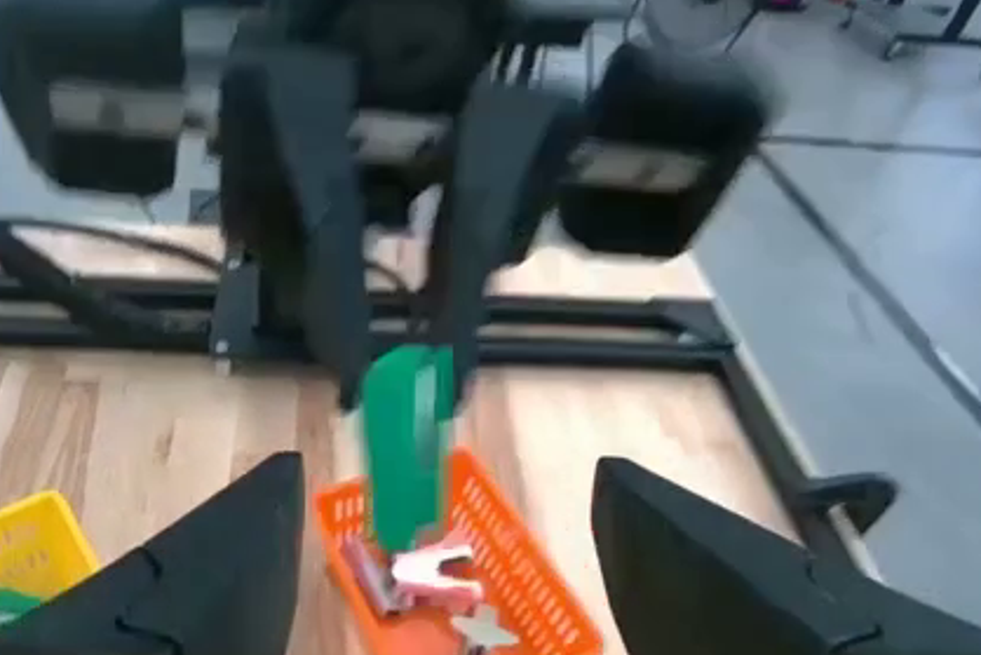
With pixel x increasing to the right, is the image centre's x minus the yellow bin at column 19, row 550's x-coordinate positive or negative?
positive
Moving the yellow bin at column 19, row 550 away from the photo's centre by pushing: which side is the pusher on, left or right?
right
